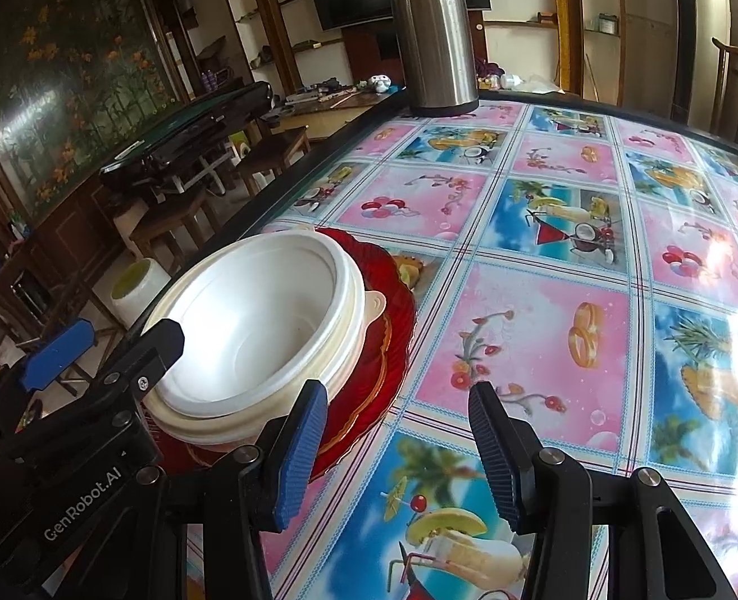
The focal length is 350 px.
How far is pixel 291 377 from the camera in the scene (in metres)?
0.141

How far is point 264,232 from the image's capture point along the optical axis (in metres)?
0.359

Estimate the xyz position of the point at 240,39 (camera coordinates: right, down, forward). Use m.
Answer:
(-1.144, -2.213, 2.185)

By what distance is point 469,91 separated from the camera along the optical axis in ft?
1.600

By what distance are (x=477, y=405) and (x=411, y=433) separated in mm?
90

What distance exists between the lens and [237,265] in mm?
226

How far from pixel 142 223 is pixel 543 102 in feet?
5.327

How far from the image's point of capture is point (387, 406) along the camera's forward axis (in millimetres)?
152

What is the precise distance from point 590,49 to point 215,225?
2.351 m

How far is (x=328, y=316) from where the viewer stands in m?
0.158

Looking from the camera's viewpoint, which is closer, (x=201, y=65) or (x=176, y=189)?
(x=176, y=189)

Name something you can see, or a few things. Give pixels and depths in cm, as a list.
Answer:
- red plates (395, 327): 18.0 cm
- white bowl (255, 327): 22.6 cm

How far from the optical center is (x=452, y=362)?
210mm

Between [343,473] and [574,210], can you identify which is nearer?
[343,473]

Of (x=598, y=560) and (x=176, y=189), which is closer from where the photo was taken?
(x=598, y=560)

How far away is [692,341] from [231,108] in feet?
6.427

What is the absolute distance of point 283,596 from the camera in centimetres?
13.1

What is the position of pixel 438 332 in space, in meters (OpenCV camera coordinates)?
(0.047, 0.022, 0.229)
